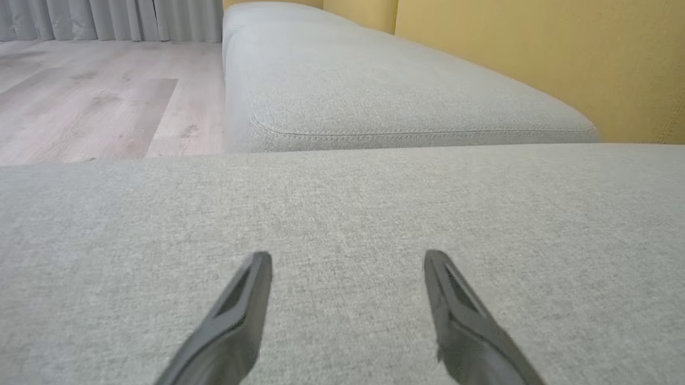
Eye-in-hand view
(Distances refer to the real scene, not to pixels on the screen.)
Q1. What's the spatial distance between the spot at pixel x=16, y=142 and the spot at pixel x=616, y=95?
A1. 160.1 centimetres

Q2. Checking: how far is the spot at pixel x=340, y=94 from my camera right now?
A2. 53.7 centimetres

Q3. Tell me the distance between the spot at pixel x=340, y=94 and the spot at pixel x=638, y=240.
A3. 41.2 centimetres

